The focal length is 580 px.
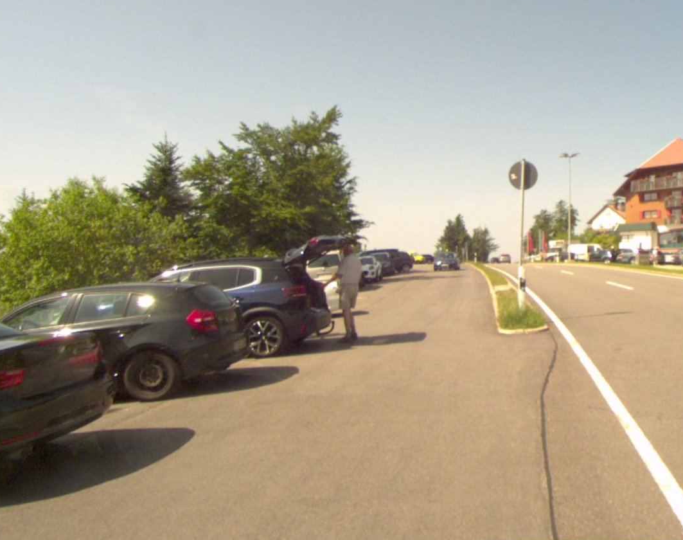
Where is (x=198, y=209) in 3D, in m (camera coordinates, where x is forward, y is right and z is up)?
(31.45, -6.60, 3.03)

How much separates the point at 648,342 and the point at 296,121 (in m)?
27.1

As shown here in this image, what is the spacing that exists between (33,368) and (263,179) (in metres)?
26.6

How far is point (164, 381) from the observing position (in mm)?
7403

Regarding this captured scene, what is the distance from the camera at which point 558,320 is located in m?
12.2

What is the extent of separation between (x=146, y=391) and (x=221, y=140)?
83.6 feet

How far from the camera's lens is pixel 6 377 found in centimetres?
479

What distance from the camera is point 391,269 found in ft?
130

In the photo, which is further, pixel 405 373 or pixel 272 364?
pixel 272 364

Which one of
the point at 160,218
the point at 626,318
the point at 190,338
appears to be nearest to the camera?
the point at 190,338

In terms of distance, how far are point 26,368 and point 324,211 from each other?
29.1 metres

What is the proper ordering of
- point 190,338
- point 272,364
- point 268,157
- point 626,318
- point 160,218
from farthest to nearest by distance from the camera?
1. point 268,157
2. point 160,218
3. point 626,318
4. point 272,364
5. point 190,338

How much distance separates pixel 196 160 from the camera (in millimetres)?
32469

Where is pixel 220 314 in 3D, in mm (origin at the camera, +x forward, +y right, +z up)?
(8064, -1422, -561)

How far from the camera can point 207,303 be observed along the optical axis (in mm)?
8255

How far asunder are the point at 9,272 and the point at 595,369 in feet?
78.1

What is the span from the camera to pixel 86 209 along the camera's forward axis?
26.9m

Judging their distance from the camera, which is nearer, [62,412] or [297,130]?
[62,412]

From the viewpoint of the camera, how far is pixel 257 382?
872cm

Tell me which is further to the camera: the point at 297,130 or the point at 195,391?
the point at 297,130

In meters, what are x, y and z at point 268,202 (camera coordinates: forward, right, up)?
(30.20, -3.20, 3.31)

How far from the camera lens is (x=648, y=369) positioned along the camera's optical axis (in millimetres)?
6999

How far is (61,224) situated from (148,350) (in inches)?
851
